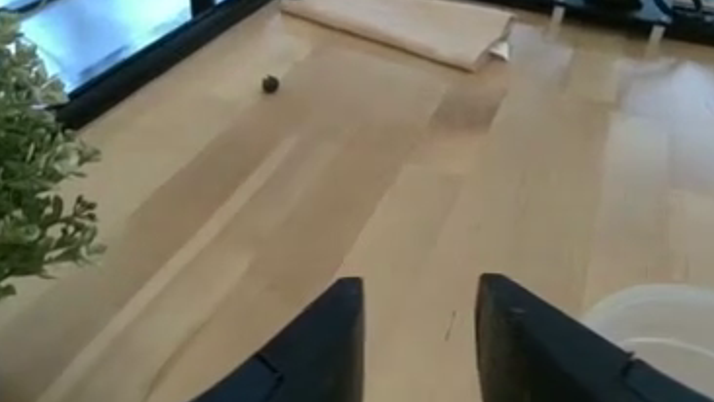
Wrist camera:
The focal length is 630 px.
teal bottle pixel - No teal bottle in view
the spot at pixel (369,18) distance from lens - 67.9 cm
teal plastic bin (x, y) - No teal plastic bin in view
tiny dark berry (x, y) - (270,84)
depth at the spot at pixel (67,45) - 278.5 cm
